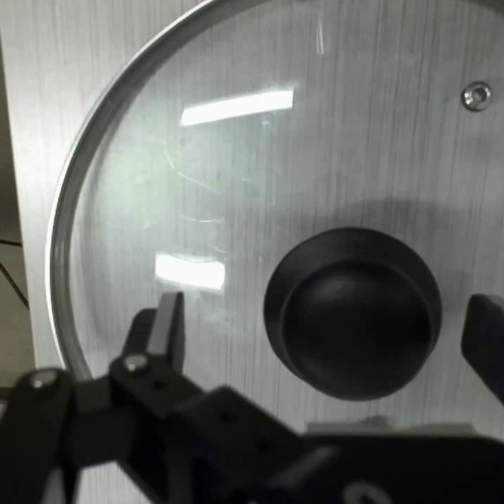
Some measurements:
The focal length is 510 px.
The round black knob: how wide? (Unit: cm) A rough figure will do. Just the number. 5
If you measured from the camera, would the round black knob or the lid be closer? round black knob
